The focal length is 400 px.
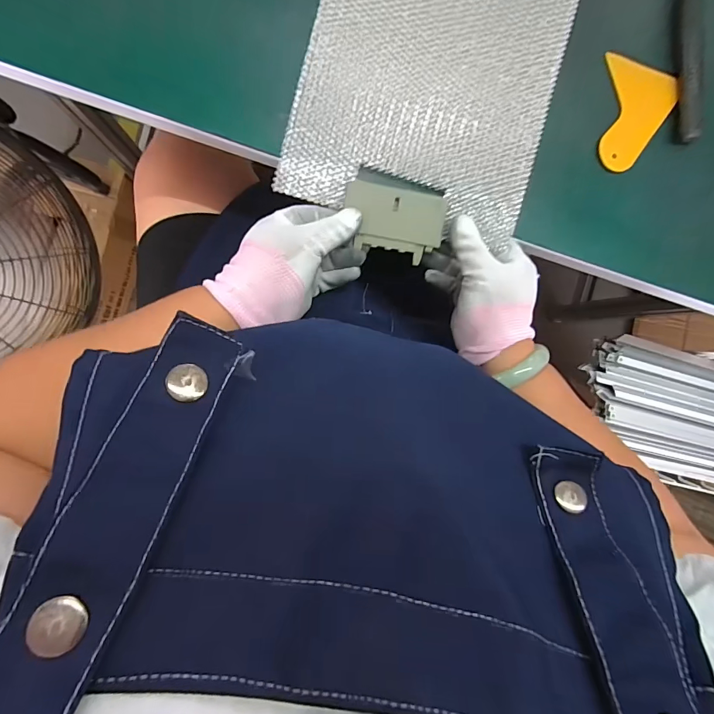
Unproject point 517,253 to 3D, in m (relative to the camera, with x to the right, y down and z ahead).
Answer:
(0.133, -0.086, 0.329)

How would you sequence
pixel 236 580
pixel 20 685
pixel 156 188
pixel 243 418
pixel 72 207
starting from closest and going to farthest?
pixel 20 685 < pixel 236 580 < pixel 243 418 < pixel 156 188 < pixel 72 207

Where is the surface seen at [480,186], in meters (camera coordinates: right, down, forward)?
(0.103, -0.142, 0.331)

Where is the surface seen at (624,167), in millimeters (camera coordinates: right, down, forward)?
(245, -174, 364)

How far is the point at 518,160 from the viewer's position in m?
0.323

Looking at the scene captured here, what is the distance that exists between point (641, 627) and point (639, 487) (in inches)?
3.20

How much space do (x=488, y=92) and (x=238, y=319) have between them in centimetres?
27.9

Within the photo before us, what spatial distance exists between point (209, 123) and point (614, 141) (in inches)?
14.06

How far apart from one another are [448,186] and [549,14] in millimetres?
161

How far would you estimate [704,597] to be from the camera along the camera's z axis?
0.638 feet

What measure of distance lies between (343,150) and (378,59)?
8.0 centimetres

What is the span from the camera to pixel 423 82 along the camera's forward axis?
0.329 meters

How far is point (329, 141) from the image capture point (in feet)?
1.065

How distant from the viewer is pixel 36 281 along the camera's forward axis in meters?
0.625

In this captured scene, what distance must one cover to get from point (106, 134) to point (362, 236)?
580mm

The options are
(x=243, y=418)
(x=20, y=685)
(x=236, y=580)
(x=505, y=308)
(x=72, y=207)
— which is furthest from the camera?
(x=72, y=207)

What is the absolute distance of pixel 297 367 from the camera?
19.2 cm

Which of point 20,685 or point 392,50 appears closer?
point 20,685

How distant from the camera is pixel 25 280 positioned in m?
0.612

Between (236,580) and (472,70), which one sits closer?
(236,580)

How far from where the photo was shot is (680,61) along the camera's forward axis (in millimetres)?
359

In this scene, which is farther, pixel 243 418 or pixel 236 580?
pixel 243 418

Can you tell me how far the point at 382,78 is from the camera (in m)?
0.326
